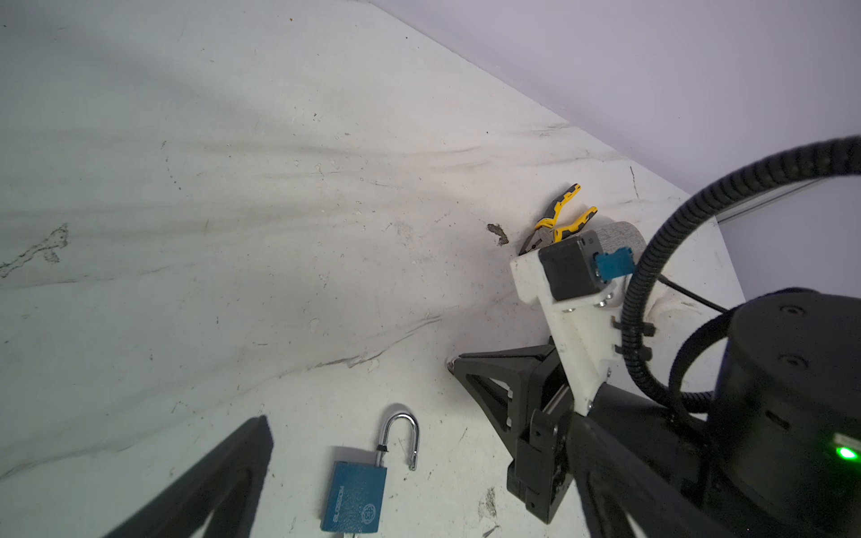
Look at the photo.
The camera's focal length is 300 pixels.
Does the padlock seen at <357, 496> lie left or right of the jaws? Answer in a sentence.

To reach the padlock seen at <357, 496>, the hand has to go left.

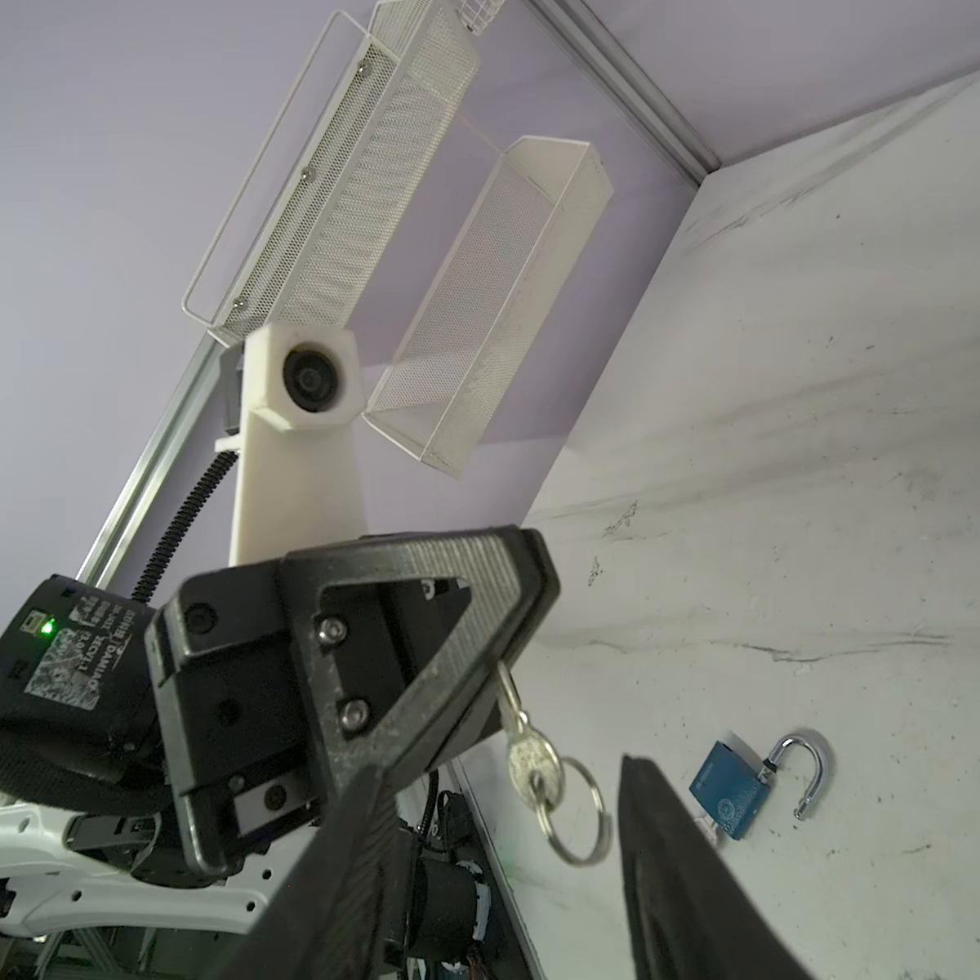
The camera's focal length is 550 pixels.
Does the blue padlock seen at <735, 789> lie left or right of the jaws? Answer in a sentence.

To reach the blue padlock seen at <735, 789>, the hand has to go right.

